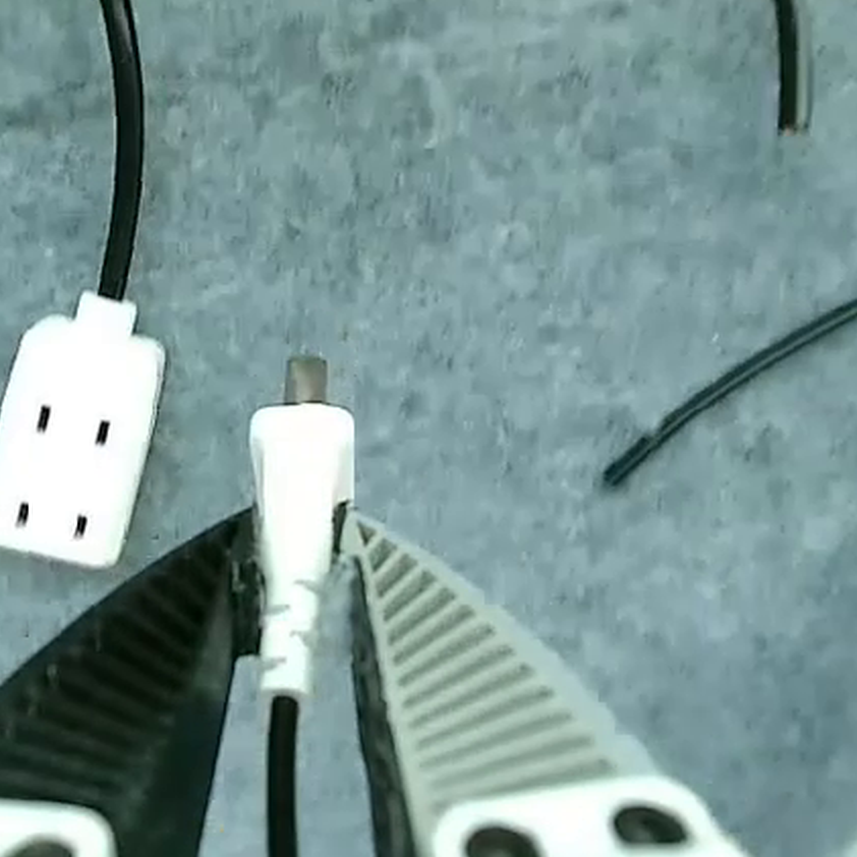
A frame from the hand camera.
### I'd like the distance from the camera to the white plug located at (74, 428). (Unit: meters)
Somewhere near 0.184 m.

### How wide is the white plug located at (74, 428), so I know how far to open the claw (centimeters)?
3.0 cm or so.

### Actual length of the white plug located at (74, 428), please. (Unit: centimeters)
About 5.4 cm, I think.

